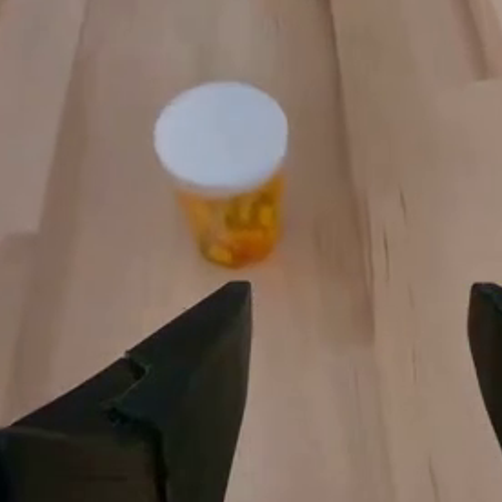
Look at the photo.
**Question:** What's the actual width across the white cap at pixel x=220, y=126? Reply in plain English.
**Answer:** Around 4.4 cm, I'd say.

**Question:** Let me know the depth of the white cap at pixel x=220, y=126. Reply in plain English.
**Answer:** Roughly 20.1 cm from the viewpoint.

